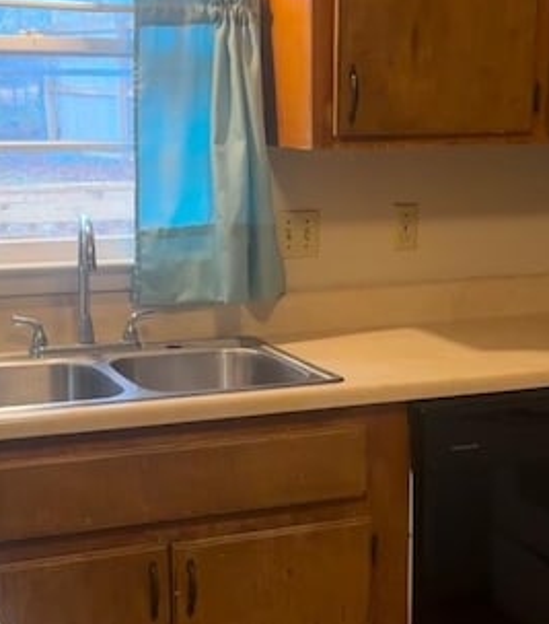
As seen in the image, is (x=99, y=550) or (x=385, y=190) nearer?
(x=99, y=550)

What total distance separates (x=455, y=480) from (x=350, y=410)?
10.3 inches

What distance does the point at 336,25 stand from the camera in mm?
2431

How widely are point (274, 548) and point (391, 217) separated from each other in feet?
3.15

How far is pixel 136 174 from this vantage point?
259 centimetres

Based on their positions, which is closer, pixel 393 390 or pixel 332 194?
pixel 393 390

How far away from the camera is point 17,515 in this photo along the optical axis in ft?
6.91

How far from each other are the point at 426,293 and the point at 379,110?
59 centimetres

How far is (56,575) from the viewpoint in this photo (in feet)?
7.06

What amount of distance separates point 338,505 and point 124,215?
2.82ft

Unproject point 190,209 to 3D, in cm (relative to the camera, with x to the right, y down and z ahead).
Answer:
(-19, -24, 264)

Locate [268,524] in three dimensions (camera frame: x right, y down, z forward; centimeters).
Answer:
(-1, 41, 229)

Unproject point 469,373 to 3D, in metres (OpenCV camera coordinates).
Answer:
(0.40, 0.12, 2.37)

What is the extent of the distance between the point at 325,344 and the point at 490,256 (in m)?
0.59

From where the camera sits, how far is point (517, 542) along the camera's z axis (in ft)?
7.96

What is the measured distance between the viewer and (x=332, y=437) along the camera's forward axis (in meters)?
2.29

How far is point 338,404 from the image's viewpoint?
7.45 ft

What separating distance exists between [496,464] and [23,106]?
1292mm

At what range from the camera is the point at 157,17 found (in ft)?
8.31

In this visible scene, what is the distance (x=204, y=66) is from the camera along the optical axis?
2585 millimetres

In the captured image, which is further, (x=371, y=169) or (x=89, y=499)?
(x=371, y=169)
